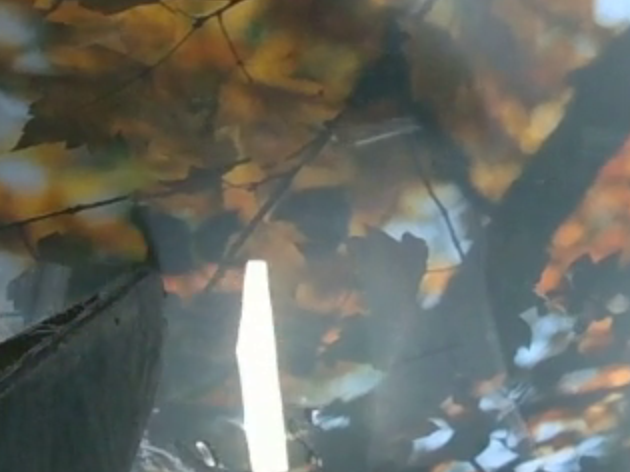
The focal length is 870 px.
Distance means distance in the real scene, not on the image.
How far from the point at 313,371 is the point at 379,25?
0.252 ft

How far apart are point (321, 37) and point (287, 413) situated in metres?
0.085

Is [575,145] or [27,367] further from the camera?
[575,145]

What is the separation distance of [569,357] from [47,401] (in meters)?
0.141

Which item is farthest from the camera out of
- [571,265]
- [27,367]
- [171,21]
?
[571,265]

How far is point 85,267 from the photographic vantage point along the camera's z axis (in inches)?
6.11

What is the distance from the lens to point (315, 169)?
158 mm

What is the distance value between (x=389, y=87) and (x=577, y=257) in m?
0.069

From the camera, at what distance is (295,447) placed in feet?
0.648

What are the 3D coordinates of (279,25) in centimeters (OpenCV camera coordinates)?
(-0.5, -3.4, 14.1)

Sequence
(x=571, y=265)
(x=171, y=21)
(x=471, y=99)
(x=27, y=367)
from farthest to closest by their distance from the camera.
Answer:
(x=571, y=265) → (x=471, y=99) → (x=171, y=21) → (x=27, y=367)

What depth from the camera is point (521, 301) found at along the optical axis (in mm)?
195

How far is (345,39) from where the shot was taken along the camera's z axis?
145 millimetres

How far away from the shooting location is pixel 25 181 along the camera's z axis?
14.3cm

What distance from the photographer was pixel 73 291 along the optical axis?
15.7 cm

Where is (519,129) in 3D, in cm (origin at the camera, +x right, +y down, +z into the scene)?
(4.1, -2.1, 16.7)

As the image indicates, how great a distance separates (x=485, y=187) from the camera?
0.173 metres

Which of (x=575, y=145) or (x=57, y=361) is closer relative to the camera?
(x=57, y=361)

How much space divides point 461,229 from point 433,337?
0.028m

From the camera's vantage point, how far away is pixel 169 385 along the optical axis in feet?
0.577

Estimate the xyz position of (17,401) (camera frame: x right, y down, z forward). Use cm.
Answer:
(-3.2, 1.8, 9.9)

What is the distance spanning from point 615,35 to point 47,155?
105 millimetres

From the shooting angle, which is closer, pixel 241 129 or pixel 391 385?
pixel 241 129
